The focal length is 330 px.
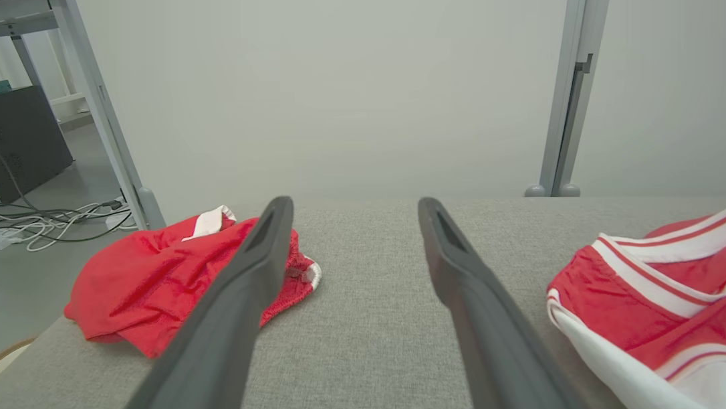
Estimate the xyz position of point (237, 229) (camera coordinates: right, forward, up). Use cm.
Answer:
(-11.5, 30.3, -2.3)

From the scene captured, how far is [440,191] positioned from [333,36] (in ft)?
1.283

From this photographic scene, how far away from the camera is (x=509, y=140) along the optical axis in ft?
2.151

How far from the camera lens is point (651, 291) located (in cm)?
20.3

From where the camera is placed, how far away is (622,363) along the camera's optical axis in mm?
166

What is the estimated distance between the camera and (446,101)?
2.086 ft

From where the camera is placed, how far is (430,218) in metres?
0.095

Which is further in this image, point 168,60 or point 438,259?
point 168,60

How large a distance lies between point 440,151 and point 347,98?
0.224 metres

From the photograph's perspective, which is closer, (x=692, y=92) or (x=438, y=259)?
(x=438, y=259)

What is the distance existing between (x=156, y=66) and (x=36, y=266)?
0.899 m

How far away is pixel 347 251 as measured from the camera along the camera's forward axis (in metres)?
0.344

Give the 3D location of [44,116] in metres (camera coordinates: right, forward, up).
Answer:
(-1.600, 1.565, 0.437)

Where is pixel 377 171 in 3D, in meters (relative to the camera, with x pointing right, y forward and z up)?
(0.033, 0.736, 0.075)

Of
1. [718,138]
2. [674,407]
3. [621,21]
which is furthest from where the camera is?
[718,138]

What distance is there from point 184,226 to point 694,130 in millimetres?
890

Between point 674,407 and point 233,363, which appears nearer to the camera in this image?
point 233,363

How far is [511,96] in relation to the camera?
61.4 cm

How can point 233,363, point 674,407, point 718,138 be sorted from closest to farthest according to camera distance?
point 233,363
point 674,407
point 718,138

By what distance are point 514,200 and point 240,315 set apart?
41.6 cm

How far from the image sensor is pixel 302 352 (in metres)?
0.243

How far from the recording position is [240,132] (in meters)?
0.739

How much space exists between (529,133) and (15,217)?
1914 millimetres
